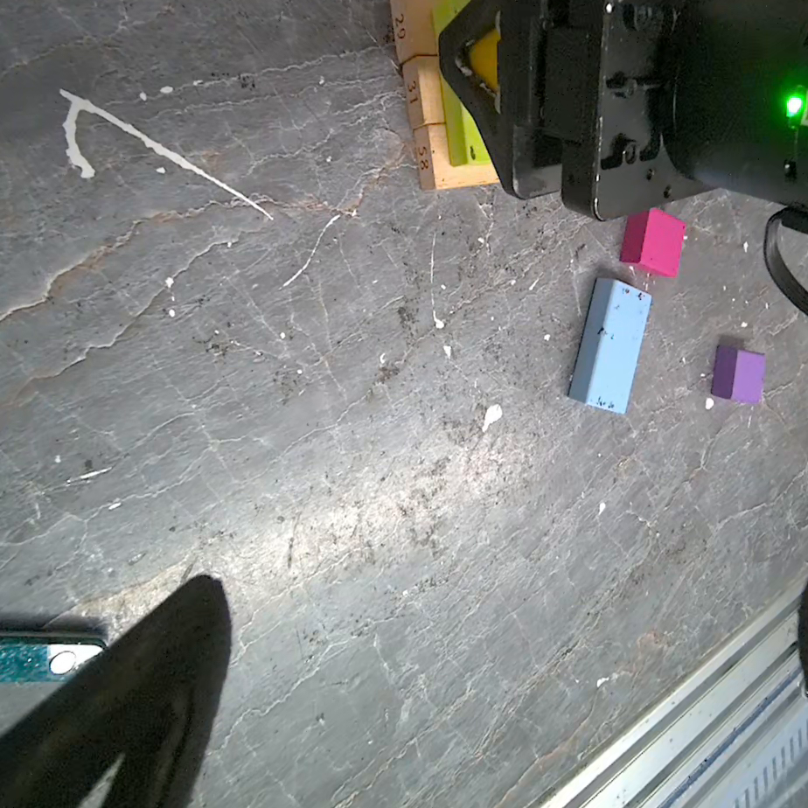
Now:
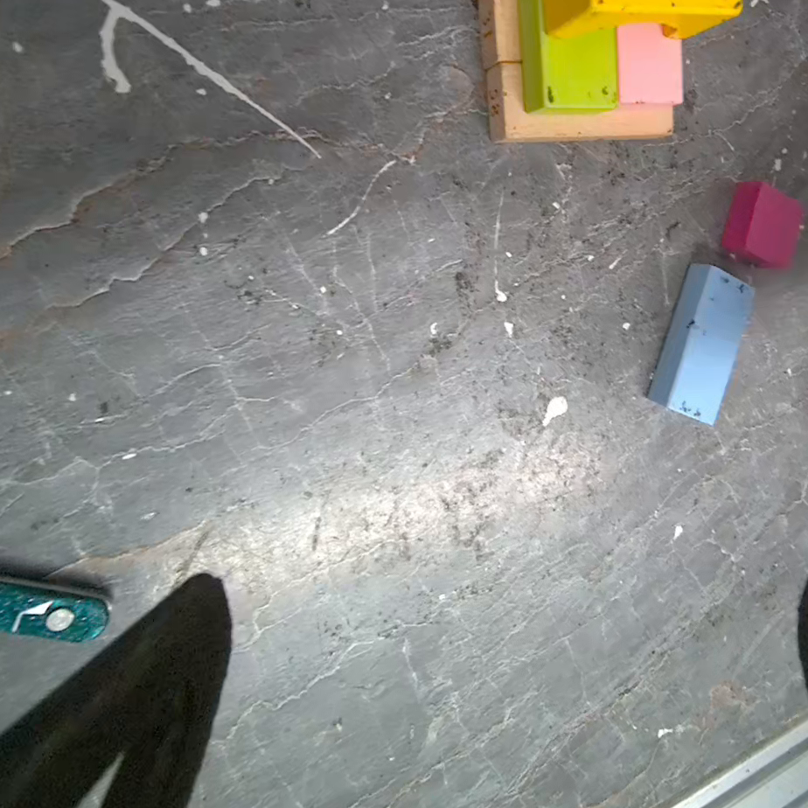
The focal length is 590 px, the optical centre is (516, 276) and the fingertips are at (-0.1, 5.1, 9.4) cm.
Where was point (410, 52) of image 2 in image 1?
[346, 119]
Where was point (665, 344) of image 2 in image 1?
[580, 349]
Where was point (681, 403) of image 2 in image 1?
[597, 398]
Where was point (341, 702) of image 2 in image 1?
[322, 699]
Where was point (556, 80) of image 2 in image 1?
[476, 139]
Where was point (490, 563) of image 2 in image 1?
[444, 557]
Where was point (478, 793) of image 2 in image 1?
[448, 760]
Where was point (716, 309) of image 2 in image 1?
[620, 315]
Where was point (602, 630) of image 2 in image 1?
[544, 602]
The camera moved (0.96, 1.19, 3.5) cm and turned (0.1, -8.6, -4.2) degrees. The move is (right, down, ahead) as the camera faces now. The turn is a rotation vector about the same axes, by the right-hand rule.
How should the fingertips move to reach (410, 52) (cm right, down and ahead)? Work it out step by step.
In image 1: (346, 119)
Lens distortion: small
Corrected for the turn = (346, 119) rotated by (-0.1, 8.6, 4.2) degrees = (450, 116)
Parallax in y = 116 − 52 = 64 px
Pixels from centre = 116 − 276 = -160 px
Depth = (focal length × move down − pixels from centre × move ahead) ÷ parallax = (590 × 1.19 − (-160) × 3.5) ÷ 64 = (702.1 − (-560)) ÷ 64 = 1262.1 ÷ 64 = 19.7 cm
Right of the camera ≈ -3.6 cm
Down from the camera ≈ -7.0 cm
Offset = (right, down, depth) − fingertips = (-3.6, -7.0, 19.7) − (-0.1, 5.1, 9.4) = (-3.5, -12.1, 10.3) cm
Between the fingers? no
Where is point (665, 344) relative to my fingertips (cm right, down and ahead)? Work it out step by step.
In image 1: (580, 349)
Lens distortion: small, but non-square pixels can throw off triangulation
Estimated depth ≈ 25.9 cm
Right of the camera ≈ 6.5 cm
Down from the camera ≈ 2.8 cm
Offset = (right, down, depth) − fingertips = (6.5, 2.8, 25.9) − (-0.1, 5.1, 9.4) = (6.6, -2.3, 16.5) cm
Between the fingers? no
